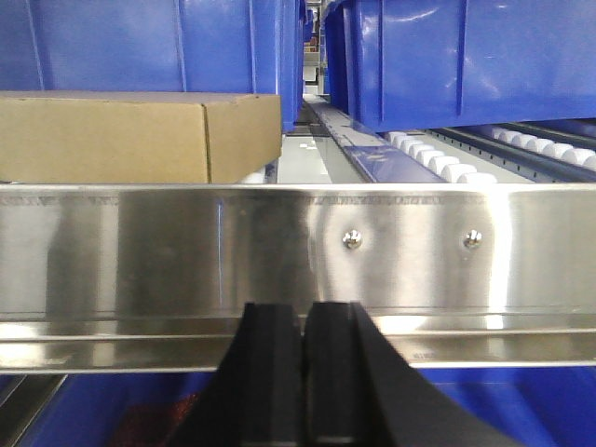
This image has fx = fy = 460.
Estimate how far the cardboard box near (x=141, y=137) lies from the surface at (x=416, y=64) in the physical scene. Give it in mm. Digits only.
=> 423
Which is farther out, the surface at (x=457, y=329) or the cardboard box near (x=141, y=137)?
=> cardboard box near (x=141, y=137)
How far back from the lens is the surface at (x=416, y=64) in mm? Digits only.
=> 577
Find the distance between the surface at (x=68, y=277) and the camera. Give it in mm. Digits only.
=> 211
Tell me: the surface at (x=515, y=115) or the surface at (x=240, y=307), which is nearer the camera?
=> surface at (x=240, y=307)
what's the real distance the surface at (x=240, y=307) to the surface at (x=347, y=282)
Give it in mm. Digits only.
=> 51
Say the depth of the surface at (x=94, y=288). Give it in mm. Digits only.
=> 212
So how far away from us is the surface at (x=347, y=282) in this picture in mm? Digits only.
=> 213
